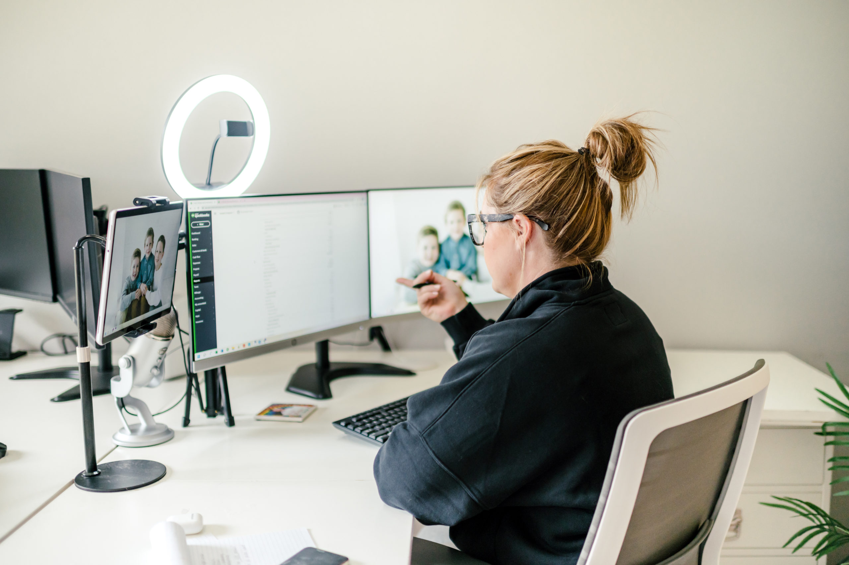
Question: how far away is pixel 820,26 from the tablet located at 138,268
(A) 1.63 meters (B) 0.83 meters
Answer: (A) 1.63 meters

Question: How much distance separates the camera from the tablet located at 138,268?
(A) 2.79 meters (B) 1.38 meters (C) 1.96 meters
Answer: (B) 1.38 meters

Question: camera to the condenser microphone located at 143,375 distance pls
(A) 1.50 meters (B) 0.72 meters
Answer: (A) 1.50 meters

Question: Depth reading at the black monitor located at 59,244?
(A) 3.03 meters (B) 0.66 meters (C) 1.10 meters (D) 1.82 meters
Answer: (D) 1.82 meters

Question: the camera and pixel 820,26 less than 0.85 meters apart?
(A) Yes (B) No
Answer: (B) No

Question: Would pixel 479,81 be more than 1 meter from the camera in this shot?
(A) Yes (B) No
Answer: (A) Yes

